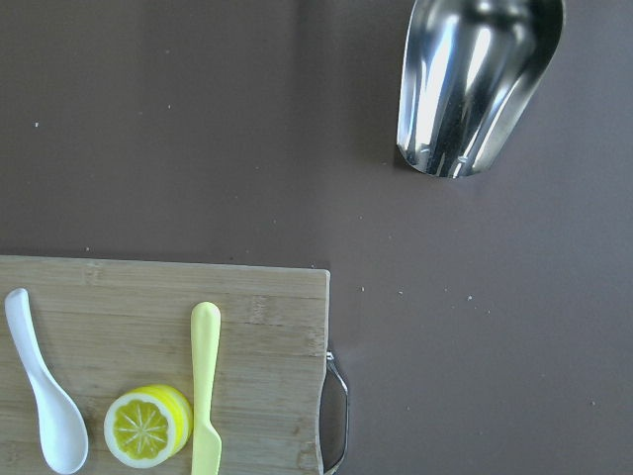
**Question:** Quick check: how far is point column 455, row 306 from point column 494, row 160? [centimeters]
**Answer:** roughly 11.3 centimeters

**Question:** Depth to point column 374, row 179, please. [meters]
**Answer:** roughly 0.350 meters

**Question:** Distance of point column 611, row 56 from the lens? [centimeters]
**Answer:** roughly 32.7 centimeters

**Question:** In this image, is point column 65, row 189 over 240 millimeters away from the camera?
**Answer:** yes

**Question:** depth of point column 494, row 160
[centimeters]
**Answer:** roughly 33.9 centimeters

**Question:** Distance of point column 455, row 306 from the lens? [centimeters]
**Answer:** roughly 34.9 centimeters

